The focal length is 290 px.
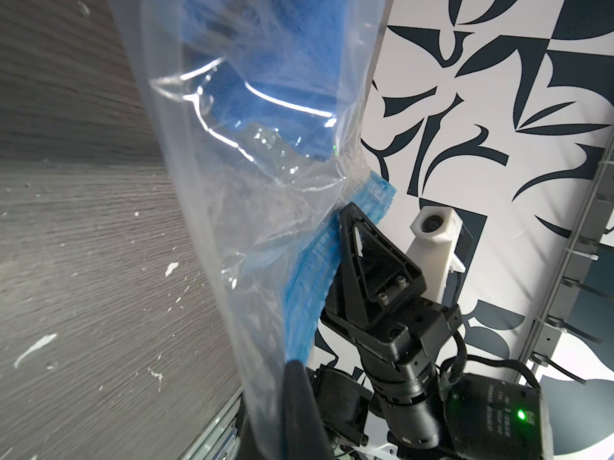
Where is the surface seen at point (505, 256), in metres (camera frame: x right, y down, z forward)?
(0.397, 0.048, 0.645)

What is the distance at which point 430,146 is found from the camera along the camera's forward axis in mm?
662

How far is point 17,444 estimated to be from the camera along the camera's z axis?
12.0 centimetres

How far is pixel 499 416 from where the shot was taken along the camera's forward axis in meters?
0.216

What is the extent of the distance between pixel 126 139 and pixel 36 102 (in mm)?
37

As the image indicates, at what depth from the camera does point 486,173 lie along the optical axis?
2.087 ft

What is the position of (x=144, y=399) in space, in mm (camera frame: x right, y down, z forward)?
(-112, 109, 196)

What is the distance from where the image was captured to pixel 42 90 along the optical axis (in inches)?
3.52

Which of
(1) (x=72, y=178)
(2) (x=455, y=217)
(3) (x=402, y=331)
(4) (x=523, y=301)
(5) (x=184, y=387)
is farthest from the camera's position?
(4) (x=523, y=301)

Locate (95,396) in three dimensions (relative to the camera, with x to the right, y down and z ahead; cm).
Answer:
(-11.6, 8.5, 15.4)

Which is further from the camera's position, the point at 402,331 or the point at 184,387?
the point at 184,387

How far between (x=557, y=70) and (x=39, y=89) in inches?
30.60

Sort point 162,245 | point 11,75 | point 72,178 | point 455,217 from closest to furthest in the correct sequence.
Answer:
point 11,75 < point 72,178 < point 162,245 < point 455,217

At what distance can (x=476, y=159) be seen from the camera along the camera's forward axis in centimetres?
63.9

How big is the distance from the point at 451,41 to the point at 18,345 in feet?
2.554

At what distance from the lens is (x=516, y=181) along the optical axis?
62.3cm

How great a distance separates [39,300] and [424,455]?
29.7 centimetres

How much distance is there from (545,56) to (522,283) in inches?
16.15

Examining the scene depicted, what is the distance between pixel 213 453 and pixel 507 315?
607 mm

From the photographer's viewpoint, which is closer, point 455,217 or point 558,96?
point 455,217

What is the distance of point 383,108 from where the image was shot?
0.682 metres

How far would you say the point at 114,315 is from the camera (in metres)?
0.148

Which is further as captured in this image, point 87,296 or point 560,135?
point 560,135
